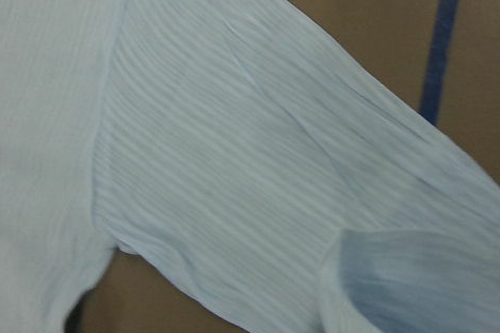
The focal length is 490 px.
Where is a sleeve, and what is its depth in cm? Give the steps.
Position in the image: (262, 170)
Edge pixels: (219, 314), (396, 97)
Size in pixels = √((396 − 219)² + (314 − 97)²) = 280 px
Actual size ≈ 15.3 cm
Depth = focal length × actual size ÷ size in pixels = 490 × 15.3 ÷ 280 = 26.8 cm
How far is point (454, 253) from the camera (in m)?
0.23
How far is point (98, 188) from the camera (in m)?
0.29
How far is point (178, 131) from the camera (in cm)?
28.9
